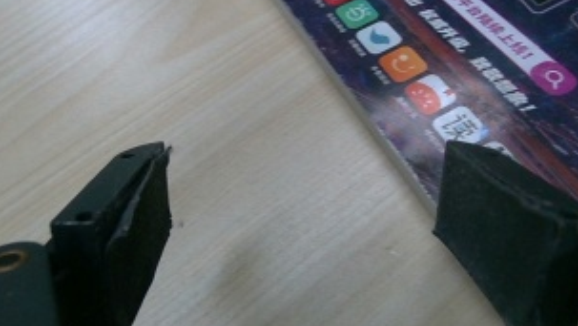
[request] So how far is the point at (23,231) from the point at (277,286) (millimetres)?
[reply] About 92 millimetres.
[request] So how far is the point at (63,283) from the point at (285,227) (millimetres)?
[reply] About 73 millimetres.
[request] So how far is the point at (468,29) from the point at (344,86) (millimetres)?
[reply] About 50 millimetres.
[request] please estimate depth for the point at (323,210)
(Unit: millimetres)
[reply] The depth is 131 millimetres.
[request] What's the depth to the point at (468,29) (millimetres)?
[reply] 151 millimetres from the camera.
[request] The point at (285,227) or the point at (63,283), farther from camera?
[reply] I'd go with the point at (285,227).
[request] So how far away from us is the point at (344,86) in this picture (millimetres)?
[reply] Estimated at 150 millimetres.
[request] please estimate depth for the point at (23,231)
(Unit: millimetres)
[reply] 141 millimetres from the camera.
